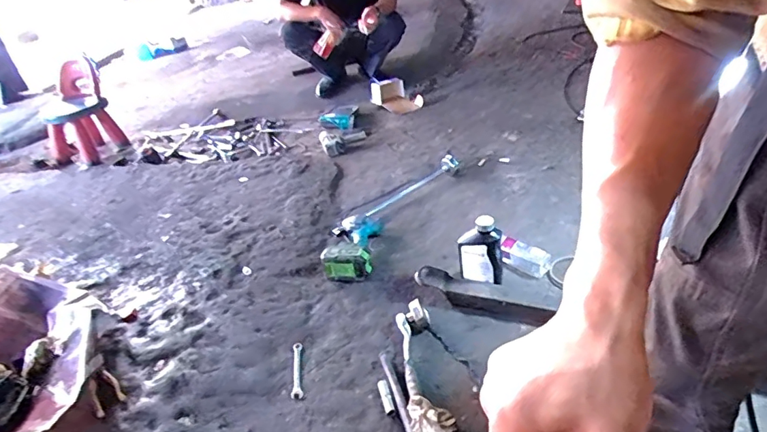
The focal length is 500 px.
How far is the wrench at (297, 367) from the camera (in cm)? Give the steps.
Opposite edges: (297, 342), (297, 399)
Real size across the view ≈ 13.5 cm
Size in the image = 399 − 342 = 57 px
Distance from the camera = focal length × real size ÷ size in the image = 500 × 13.5 ÷ 57 = 118.4 cm
